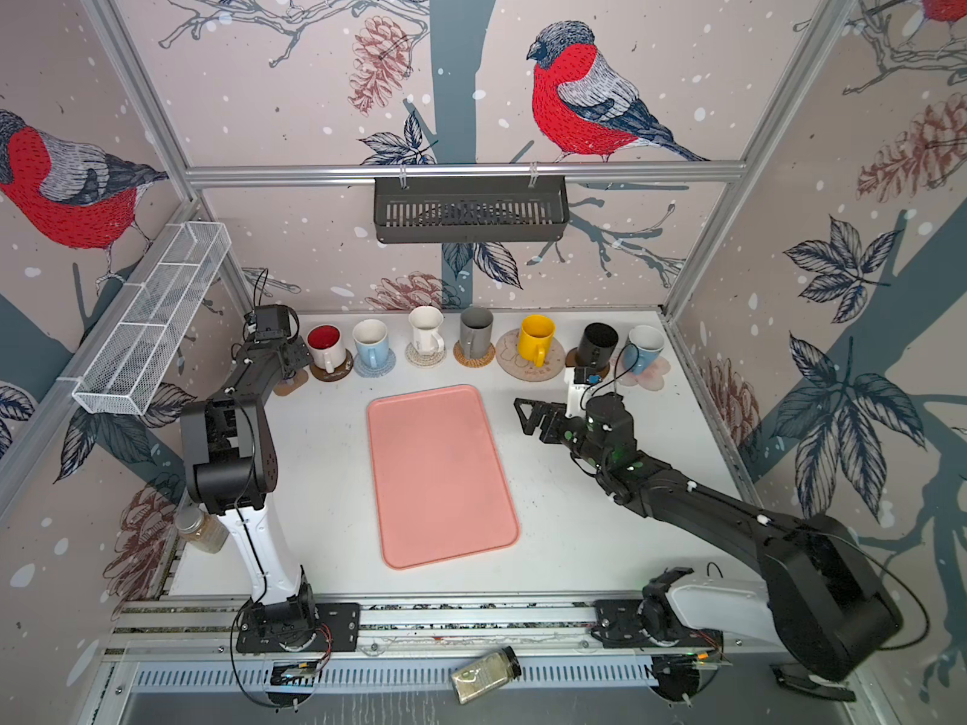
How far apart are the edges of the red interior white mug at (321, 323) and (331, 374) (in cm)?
13.2
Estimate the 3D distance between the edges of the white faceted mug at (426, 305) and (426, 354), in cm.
12.2
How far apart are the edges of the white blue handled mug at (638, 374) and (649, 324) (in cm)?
12.9
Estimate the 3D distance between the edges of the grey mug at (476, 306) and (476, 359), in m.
0.130
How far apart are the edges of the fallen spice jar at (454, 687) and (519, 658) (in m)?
0.107
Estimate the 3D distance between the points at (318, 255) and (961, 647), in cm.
130.1
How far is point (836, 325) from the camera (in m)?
0.731
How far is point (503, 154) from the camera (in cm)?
94.7
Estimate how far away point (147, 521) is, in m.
0.841
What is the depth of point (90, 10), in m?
0.710
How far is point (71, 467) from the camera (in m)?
0.677
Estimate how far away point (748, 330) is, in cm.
93.9
